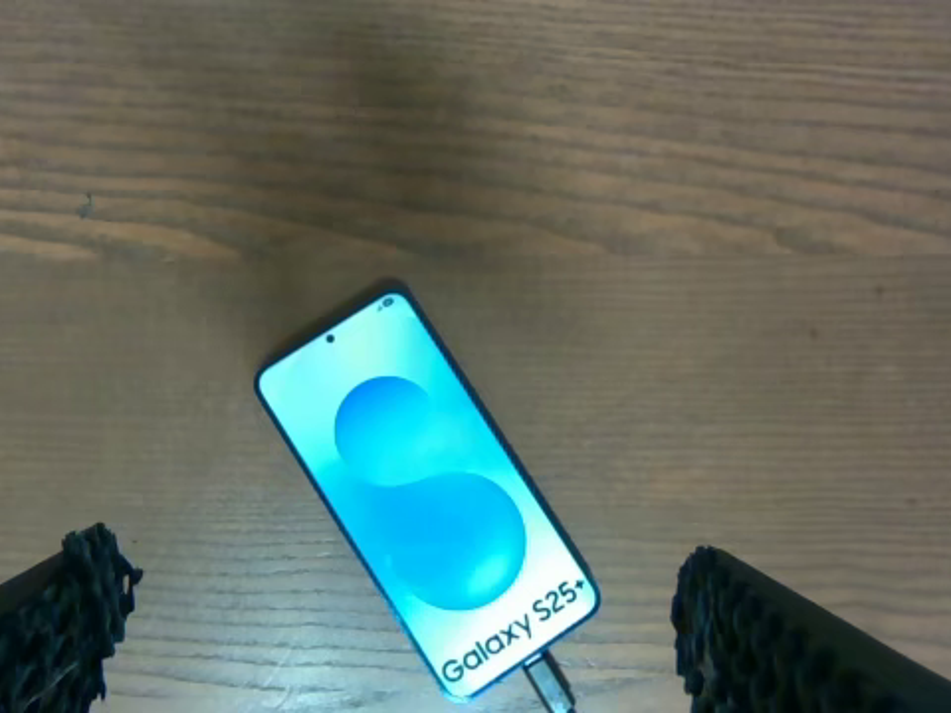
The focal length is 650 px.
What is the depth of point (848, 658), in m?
0.063
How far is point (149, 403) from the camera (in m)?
0.267
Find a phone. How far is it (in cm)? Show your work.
Pixel: (456, 535)
Endpoints: (348, 539), (505, 439)
Span in pixels = √((505 − 348)² + (539 − 439)²) = 186 px
True span ≈ 7.5 cm
Depth = focal length × true span / span in pixels = 650 × 7.5 / 186 = 26.2 cm
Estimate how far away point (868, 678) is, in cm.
6.0
